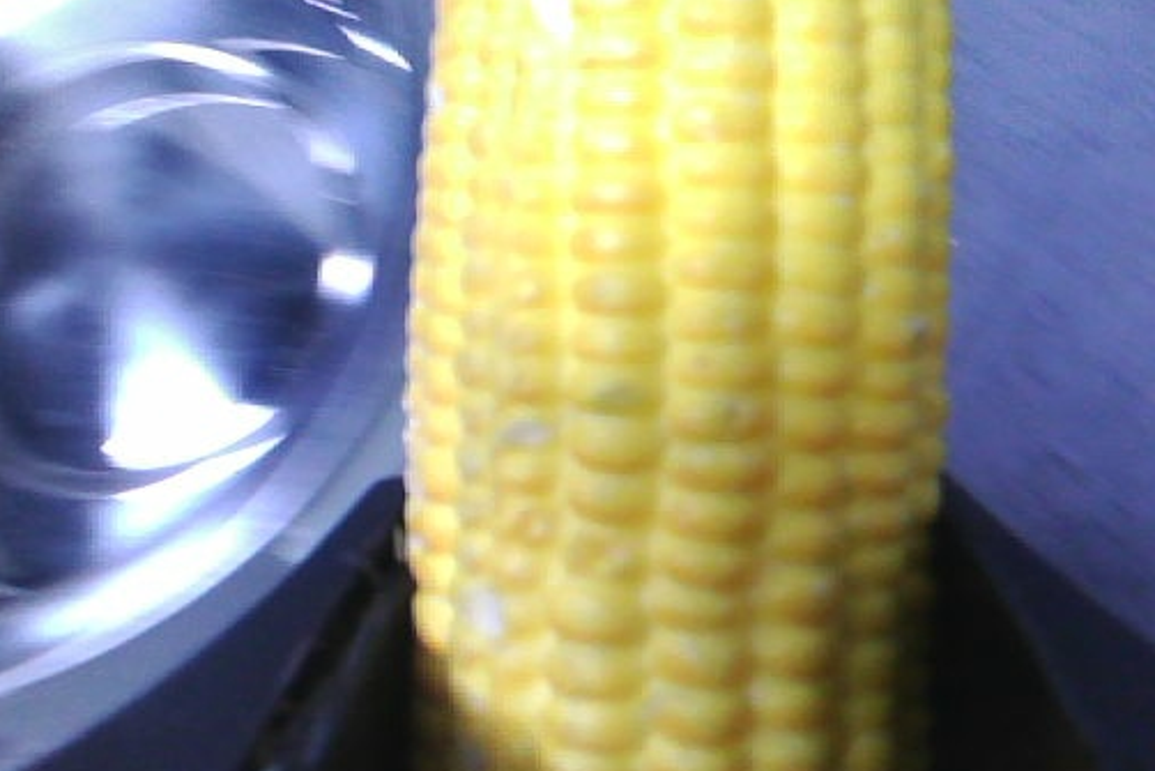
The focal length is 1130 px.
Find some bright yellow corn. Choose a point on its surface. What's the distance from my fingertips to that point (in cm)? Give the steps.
Where the fingertips would meet: pixel (664, 555), depth ~ 11.7 cm
Bright yellow corn: pixel (679, 277), depth ~ 7.8 cm
Ahead = object depth - fingertip depth = 7.8 - 11.7 = -3.9 cm
Right of the fingertips ~ 0.0 cm
Down from the fingertips ~ -3.0 cm
Distance = sqrt(ahead**2 + right**2 + down**2) = sqrt((-3.9)**2 + 0.0**2 + (-3.0)**2) = 4.9 cm
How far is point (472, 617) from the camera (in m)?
0.084
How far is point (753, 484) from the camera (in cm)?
7.9
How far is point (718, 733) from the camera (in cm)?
7.6
